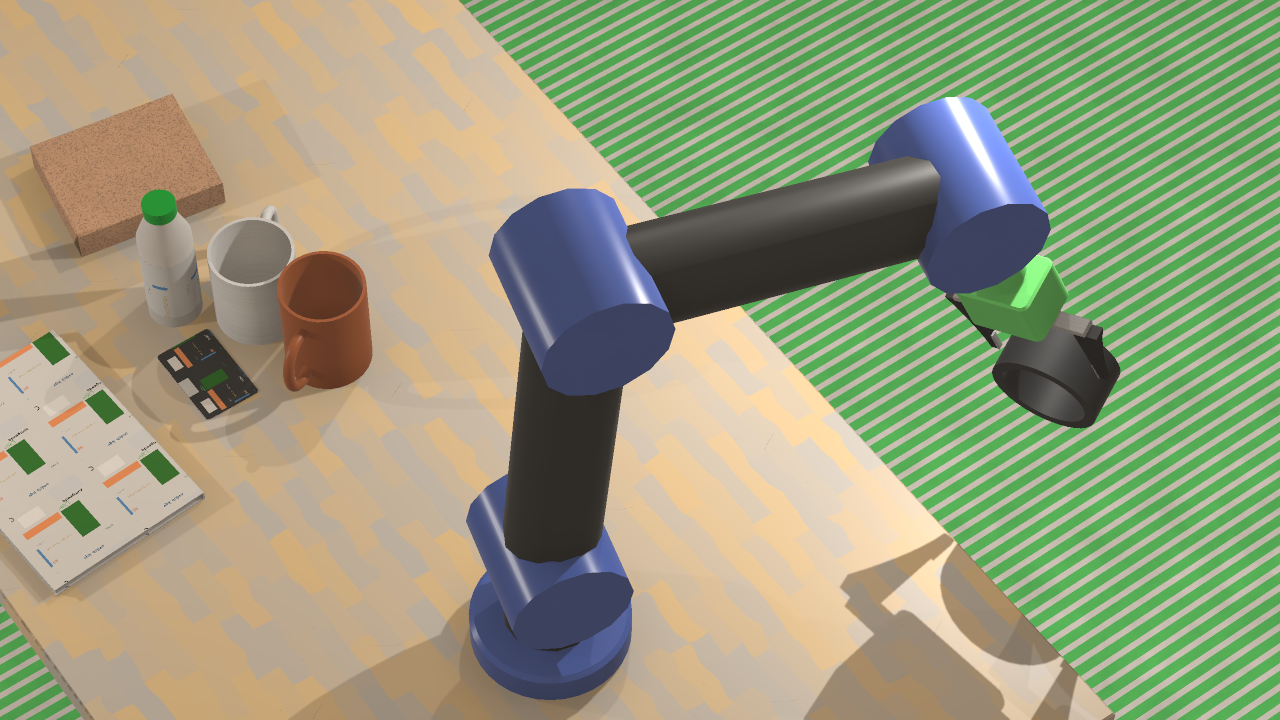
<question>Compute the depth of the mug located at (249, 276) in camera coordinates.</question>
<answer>3.08 m</answer>
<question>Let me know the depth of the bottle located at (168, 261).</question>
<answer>2.97 m</answer>
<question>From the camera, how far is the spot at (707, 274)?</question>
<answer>2.50 m</answer>
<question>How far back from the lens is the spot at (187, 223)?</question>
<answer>2.98 m</answer>
